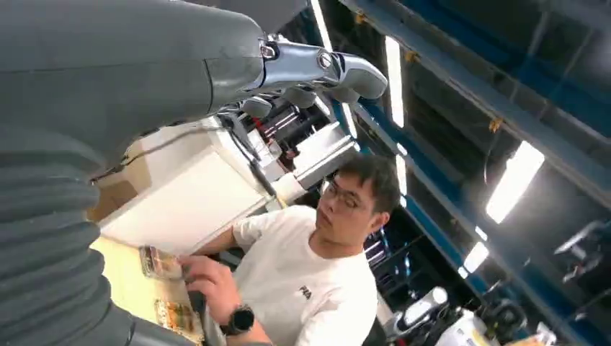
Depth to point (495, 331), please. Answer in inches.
67.5
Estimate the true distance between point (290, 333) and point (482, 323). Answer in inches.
60.9
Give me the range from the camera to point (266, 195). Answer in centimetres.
63.6
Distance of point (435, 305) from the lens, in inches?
71.1
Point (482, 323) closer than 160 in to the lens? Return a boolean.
True
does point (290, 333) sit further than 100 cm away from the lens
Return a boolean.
False
